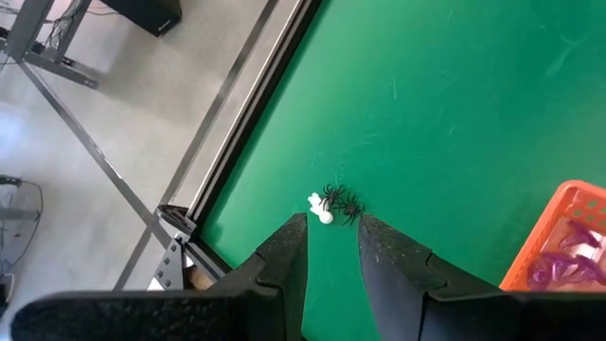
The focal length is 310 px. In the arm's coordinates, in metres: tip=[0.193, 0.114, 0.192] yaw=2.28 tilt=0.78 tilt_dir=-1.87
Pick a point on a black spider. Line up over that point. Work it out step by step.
Black spider: pixel (350, 206)
Spot straight below the gripper: (420, 249)
Error right in the image ≈ -0.064 m
Error up in the image ≈ 0.044 m
Image right, in the arm's axes = (cos(yaw), sin(yaw)) = (cos(2.28), sin(2.28)) = (-0.651, 0.759)
Image up, in the arm's axes = (-sin(yaw), cos(yaw)) = (-0.759, -0.651)
Move = error right · image right + error up · image up = -0.064 · (-0.651, 0.759) + 0.044 · (-0.759, -0.651) = (0.008, -0.077) m
New position = tip + move = (0.193, 0.114) + (0.008, -0.077) = (0.201, 0.037) m
Length of the move = √(0.008² + (-0.077)²) = 0.077 m
Lined up before moving (within 0.02 m)? 0.077 ≥ 0.02, so no
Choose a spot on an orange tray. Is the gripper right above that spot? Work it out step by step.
Orange tray: pixel (578, 203)
Spot straight below the gripper: (420, 249)
Error right in the image ≈ 0.110 m
Error up in the image ≈ 0.025 m
Image right, in the arm's axes = (cos(yaw), sin(yaw)) = (cos(2.28), sin(2.28)) = (-0.651, 0.759)
Image up, in the arm's axes = (-sin(yaw), cos(yaw)) = (-0.759, -0.651)
Move = error right · image right + error up · image up = 0.110 · (-0.651, 0.759) + 0.025 · (-0.759, -0.651) = (-0.091, 0.067) m
New position = tip + move = (0.193, 0.114) + (-0.091, 0.067) = (0.102, 0.181) m
Length of the move = √((-0.091)² + 0.067²) = 0.113 m
Lined up (within 0.02 m)? 0.113 ≥ 0.02, so no
